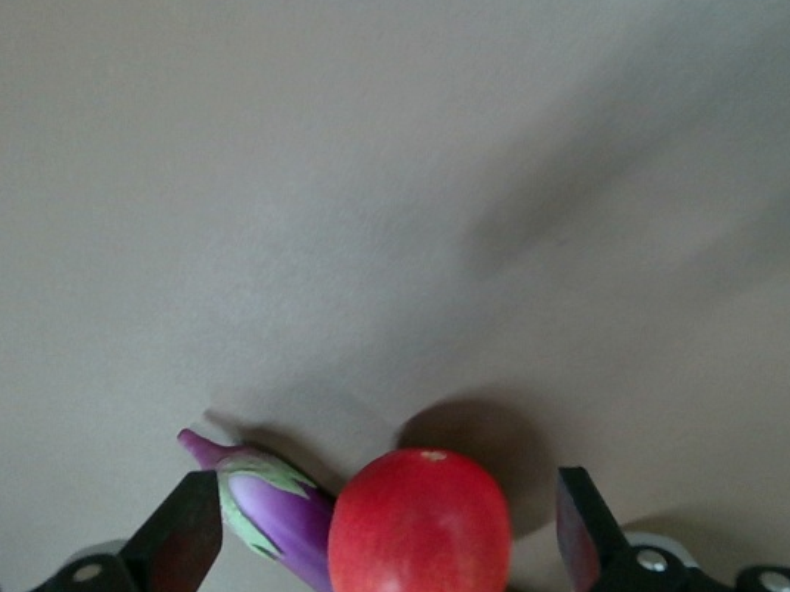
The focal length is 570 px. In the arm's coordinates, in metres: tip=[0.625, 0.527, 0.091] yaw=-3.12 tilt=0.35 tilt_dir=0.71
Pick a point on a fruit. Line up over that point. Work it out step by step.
Fruit: at (420, 530)
Spot straight below the gripper: (457, 341)
Gap right in the picture ≈ 0.001 m
Gap up in the picture ≈ -0.042 m
Picture right, in the arm's axes = (cos(yaw), sin(yaw)) = (cos(-3.12), sin(-3.12)) = (-1.000, -0.022)
Picture up, in the arm's axes = (-sin(yaw), cos(yaw)) = (0.022, -1.000)
Move = gap right · picture right + gap up · picture up = 0.001 · (-1.000, -0.022) + (-0.042) · (0.022, -1.000) = (-0.002, 0.042) m
Target = tip + move = (0.625, 0.527) + (-0.002, 0.042) = (0.623, 0.569) m
Length of the move = √((-0.002)² + 0.042²) = 0.042 m
Lined up before the move (within 0.02 m)? 0.042 ≥ 0.02, so no
